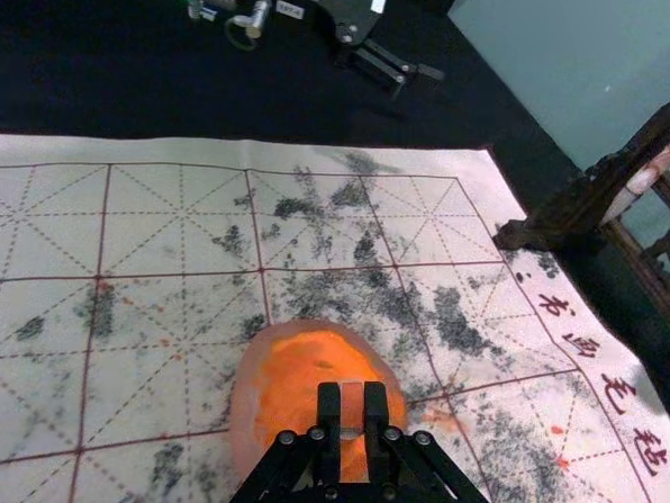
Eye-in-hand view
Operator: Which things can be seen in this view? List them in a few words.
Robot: Gripper, dish of orange paint, gridded mat, dark carved object, robot parts
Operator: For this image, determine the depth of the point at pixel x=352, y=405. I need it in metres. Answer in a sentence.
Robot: The point at pixel x=352, y=405 has a depth from the camera of 0.151 m.
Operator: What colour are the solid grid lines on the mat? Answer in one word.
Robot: Red
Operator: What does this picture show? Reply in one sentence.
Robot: A black gripper is over a dish of orange paint or ink on a white gridded calligraphy mat with dark stains, with a dark carved object to the right and robot parts behind.
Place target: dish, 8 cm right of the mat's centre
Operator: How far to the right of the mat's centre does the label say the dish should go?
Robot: The label says the dish should go 8 cm right of the mat's centre.
